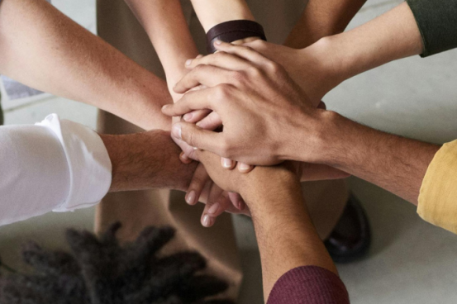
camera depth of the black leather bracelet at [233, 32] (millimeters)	1114
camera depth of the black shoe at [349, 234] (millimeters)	1497
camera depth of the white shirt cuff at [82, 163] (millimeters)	998
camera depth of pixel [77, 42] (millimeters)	1100
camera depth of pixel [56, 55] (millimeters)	1088
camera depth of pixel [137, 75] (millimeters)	1142
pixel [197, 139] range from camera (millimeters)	1061
